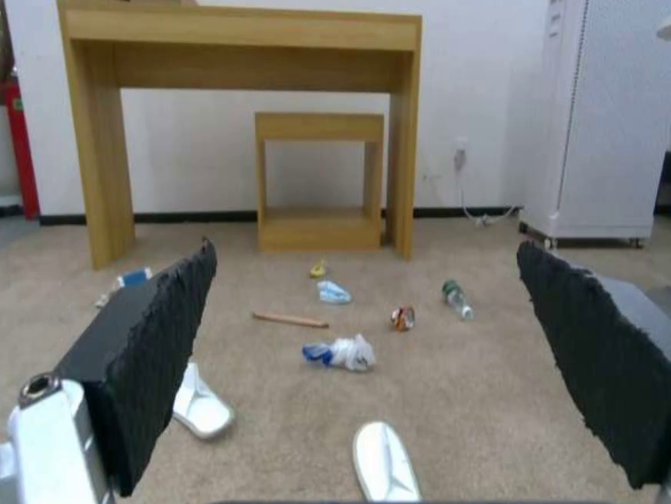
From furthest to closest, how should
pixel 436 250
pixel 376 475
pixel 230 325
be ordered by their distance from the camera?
1. pixel 436 250
2. pixel 230 325
3. pixel 376 475

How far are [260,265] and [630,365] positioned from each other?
158.1cm

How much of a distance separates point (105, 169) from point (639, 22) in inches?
94.87

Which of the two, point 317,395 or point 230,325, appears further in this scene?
point 230,325

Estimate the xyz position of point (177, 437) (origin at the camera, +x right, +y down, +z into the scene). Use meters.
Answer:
(-0.338, 0.297, 0.776)

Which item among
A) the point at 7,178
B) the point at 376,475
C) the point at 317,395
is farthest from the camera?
the point at 7,178

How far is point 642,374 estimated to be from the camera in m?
0.078

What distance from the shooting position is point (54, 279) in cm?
144.5

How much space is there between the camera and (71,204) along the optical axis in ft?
6.696

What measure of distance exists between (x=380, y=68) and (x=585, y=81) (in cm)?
94.7

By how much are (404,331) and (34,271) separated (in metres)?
1.515

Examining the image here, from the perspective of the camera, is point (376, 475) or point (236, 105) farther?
point (236, 105)

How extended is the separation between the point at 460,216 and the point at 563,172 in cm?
68.3

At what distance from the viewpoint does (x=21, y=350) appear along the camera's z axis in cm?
103.7

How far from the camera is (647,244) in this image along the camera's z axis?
193.2 cm

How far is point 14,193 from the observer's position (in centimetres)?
218.5

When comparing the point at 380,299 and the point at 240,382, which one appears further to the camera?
the point at 380,299

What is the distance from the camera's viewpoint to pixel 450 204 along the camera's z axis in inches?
91.31

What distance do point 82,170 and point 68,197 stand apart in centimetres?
77.0

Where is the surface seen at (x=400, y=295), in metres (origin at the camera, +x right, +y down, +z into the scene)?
(0.245, 0.123, 1.368)

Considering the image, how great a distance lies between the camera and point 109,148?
5.337 ft

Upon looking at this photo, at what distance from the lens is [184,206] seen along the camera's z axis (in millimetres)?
2131

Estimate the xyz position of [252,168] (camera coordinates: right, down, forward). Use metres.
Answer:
(-0.483, -0.366, 2.140)
